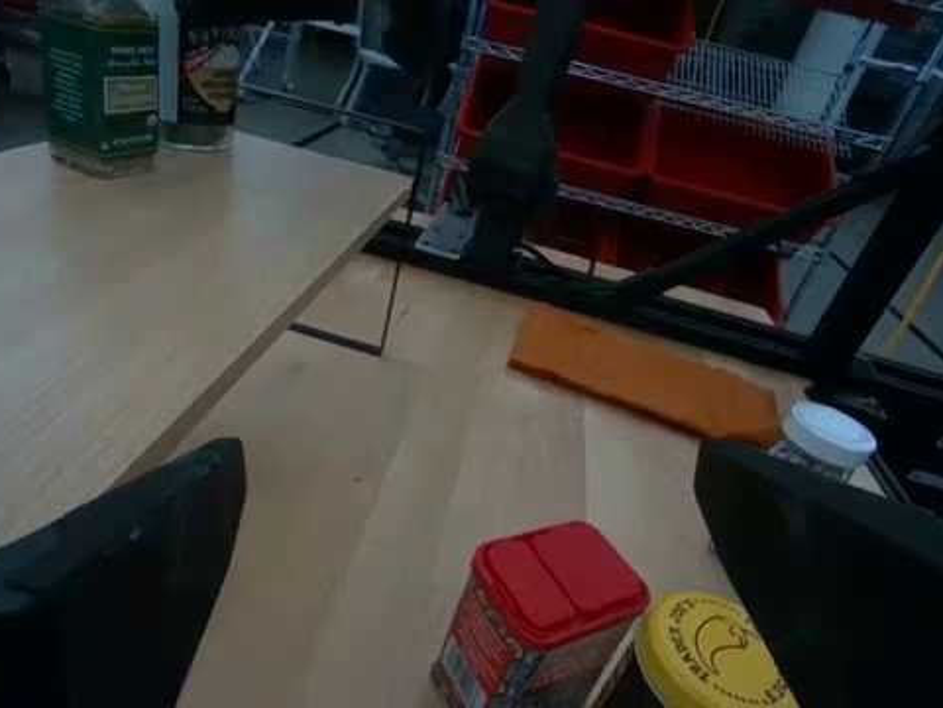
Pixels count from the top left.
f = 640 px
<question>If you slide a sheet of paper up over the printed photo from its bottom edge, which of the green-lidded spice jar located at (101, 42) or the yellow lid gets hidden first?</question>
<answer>the yellow lid</answer>
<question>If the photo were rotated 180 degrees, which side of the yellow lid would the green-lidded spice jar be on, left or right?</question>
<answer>right</answer>
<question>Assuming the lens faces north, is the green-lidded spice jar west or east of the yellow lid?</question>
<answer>west</answer>
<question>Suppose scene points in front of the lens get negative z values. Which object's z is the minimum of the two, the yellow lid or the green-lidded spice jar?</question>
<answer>the green-lidded spice jar</answer>
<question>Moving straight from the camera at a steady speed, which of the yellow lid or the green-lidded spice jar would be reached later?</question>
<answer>the green-lidded spice jar</answer>
